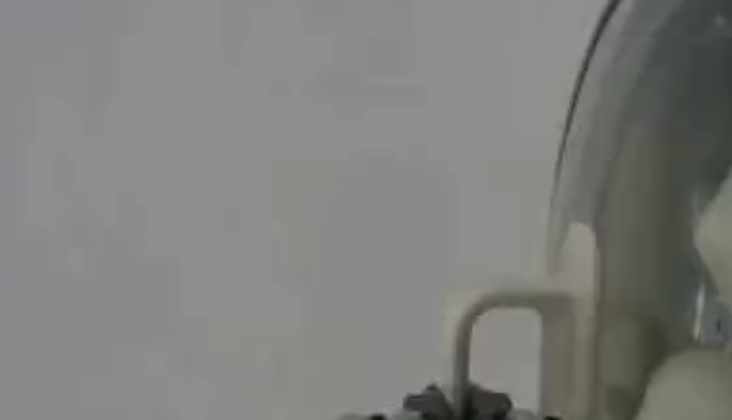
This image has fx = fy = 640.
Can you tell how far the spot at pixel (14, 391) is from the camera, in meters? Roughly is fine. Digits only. 0.51
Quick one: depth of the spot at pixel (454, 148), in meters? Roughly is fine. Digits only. 0.50
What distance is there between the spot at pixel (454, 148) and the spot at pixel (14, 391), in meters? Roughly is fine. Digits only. 0.39
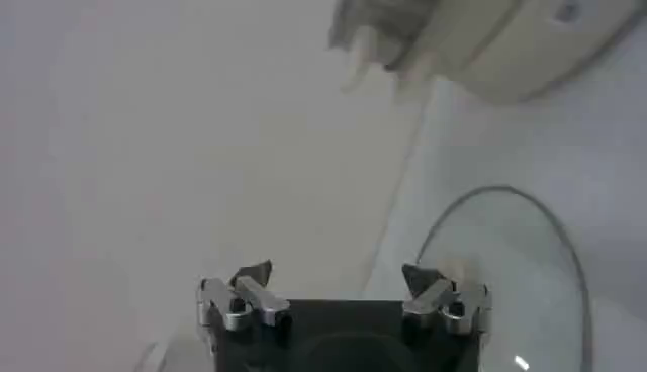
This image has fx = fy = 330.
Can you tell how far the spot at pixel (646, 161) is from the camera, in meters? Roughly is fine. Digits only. 0.22
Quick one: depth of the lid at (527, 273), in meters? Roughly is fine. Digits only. 0.29
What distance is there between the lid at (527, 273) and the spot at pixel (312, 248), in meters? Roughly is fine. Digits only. 0.45
